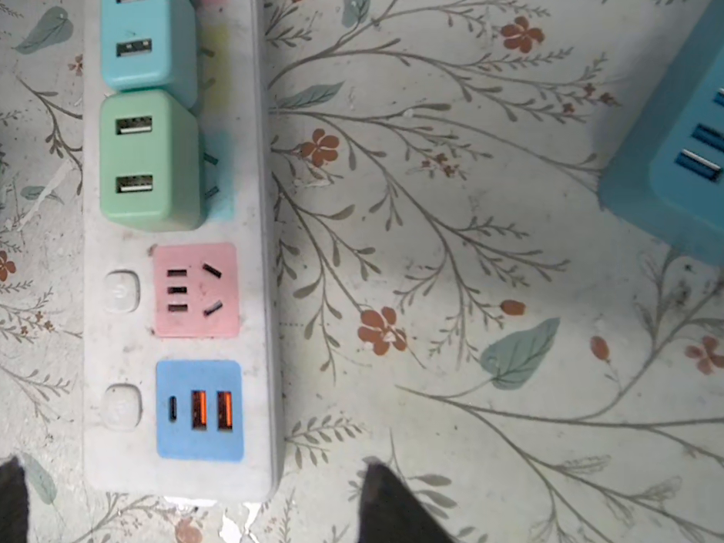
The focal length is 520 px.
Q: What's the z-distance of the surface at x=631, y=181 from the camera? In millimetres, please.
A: 215mm
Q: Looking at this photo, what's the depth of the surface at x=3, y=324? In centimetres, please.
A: 22.0cm
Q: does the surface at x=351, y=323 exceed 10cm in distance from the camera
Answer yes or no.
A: yes
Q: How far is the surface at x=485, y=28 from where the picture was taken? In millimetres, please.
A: 233mm
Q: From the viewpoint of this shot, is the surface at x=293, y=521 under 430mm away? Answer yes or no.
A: yes
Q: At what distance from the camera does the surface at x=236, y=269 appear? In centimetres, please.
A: 19.7cm
